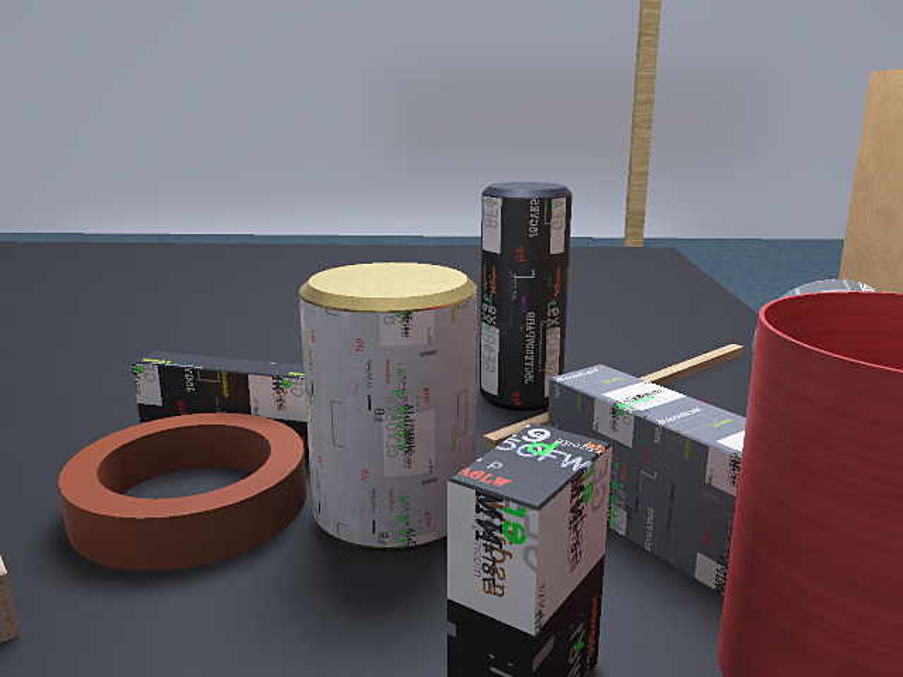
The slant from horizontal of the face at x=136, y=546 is 90 deg.
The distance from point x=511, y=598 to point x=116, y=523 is 0.176 m.
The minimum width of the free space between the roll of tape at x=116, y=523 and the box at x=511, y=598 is 0.120 m.
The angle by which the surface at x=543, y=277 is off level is 90 deg.
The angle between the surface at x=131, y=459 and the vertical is 0 deg.
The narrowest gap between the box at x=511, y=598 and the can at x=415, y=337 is 0.061 m.
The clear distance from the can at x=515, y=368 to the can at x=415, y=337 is 0.094 m.
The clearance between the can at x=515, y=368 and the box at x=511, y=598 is 0.199 m.
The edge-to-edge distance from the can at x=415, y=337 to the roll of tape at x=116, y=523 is 0.006 m.
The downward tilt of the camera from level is 17 deg.
